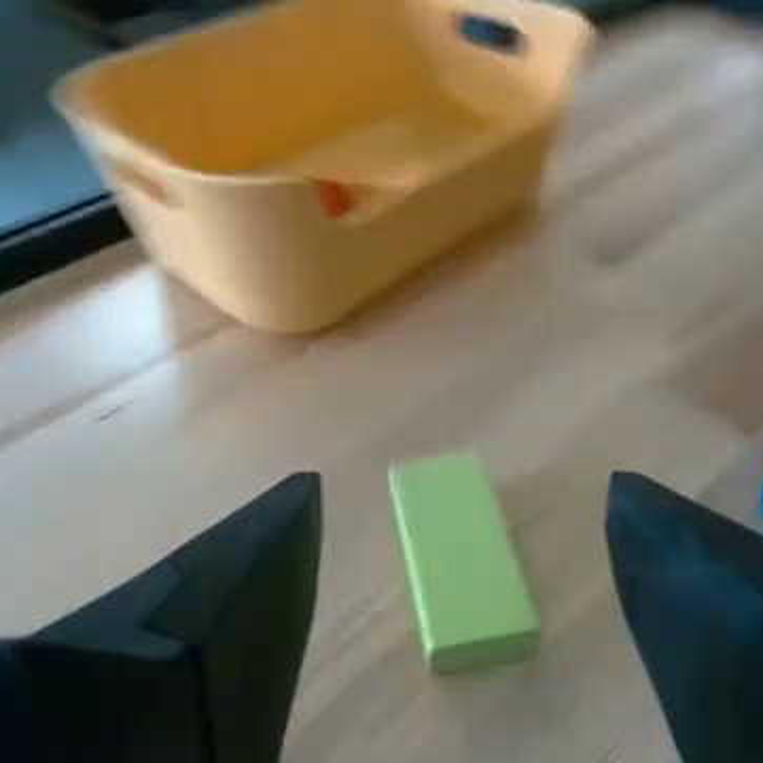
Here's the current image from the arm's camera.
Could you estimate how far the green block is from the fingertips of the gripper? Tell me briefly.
Around 85 millimetres to the green block.
